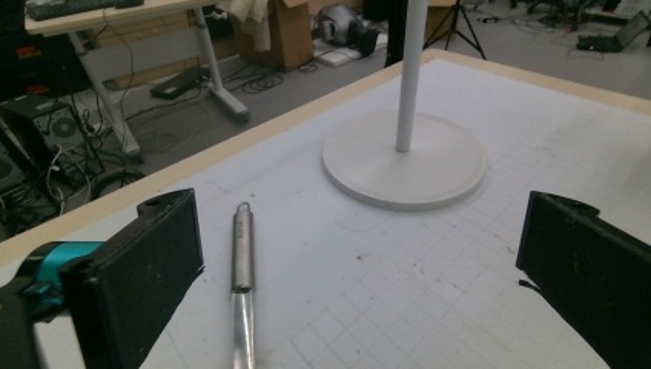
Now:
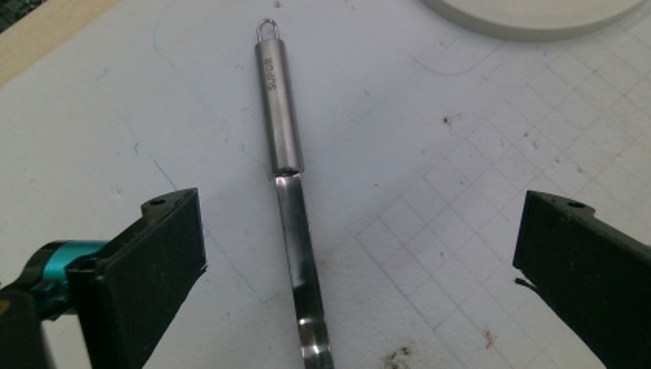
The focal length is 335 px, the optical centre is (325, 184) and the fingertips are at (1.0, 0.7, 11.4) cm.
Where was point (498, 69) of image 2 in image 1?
[392, 227]
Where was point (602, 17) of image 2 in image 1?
[451, 196]
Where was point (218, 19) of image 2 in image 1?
[212, 202]
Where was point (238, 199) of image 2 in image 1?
[202, 314]
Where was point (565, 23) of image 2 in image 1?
[428, 200]
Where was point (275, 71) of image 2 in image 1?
[244, 228]
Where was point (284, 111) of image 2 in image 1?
[246, 250]
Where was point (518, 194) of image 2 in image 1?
[413, 304]
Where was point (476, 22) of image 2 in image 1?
[375, 201]
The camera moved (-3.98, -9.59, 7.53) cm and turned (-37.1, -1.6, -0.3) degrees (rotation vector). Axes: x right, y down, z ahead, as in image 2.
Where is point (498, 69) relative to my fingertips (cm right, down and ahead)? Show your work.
In image 1: (392, 227)
Lens distortion: small
Without the rotation = (392, 227) rotated by (37.1, 1.6, 0.3) degrees = (413, -8)
Parallax in x = 413 - 498 = -85 px
Pixels from centre = 413 - 325 = 88 px
Depth = (focal length * move right - pixels from centre * move ahead) / parallax = (335 * (-3.98) - 88 * 7.53) / (-85) = (-1333.3 - 662.64) / (-85) = -1995.94 / (-85) = 23.5 cm
Right of the camera = (x - centre x) * depth / focal length = (498 - 325) * 23.5 / 335 = 12.1 cm
Down from the camera = (y - centre y) * depth / focal length = (69 - 184) * 23.5 / 335 = -8.1 cm
From the fingertips = (right, down, depth) - fingertips = (12.1, -8.1, 23.5) - (1.0, 0.7, 11.4) = (11.1, -8.8, 12.1) cm
Between the fingers? no
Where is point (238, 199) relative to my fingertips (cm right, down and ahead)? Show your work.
In image 1: (202, 314)
Lens distortion: small
Without the rotation = (202, 314) rotated by (37.1, 1.6, 0.3) degrees = (216, 88)
Parallax in y = 88 - 199 = -111 px
Pixels from centre = 88 - 184 = -96 px
Depth = (focal length * move down - pixels from centre * move ahead) / parallax = (335 * (-9.59) - (-96) * 7.53) / (-111) = (-3212.65 - (-722.88)) / (-111) = -2489.77 / (-111) = 22.4 cm
Right of the camera = (x - centre x) * depth / focal length = (238 - 325) * 22.4 / 335 = -5.8 cm
Down from the camera = (y - centre y) * depth / focal length = (199 - 184) * 22.4 / 335 = 1.0 cm
From the fingertips = (right, down, depth) - fingertips = (-5.8, 1.0, 22.4) - (1.0, 0.7, 11.4) = (-6.8, 0.3, 11.0) cm
Between the fingers? no
